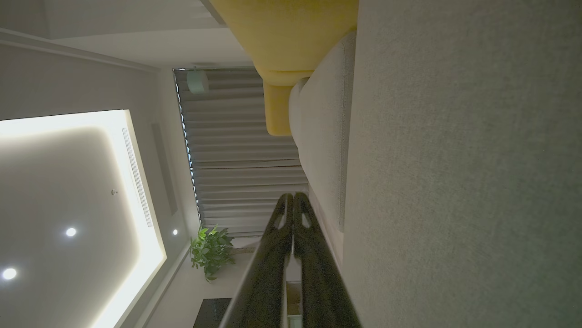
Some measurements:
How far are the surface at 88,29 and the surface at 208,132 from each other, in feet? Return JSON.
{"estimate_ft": 7.3}

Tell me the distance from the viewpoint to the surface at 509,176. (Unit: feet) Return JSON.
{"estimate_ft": 0.4}

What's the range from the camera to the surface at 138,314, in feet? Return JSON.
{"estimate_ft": 8.7}

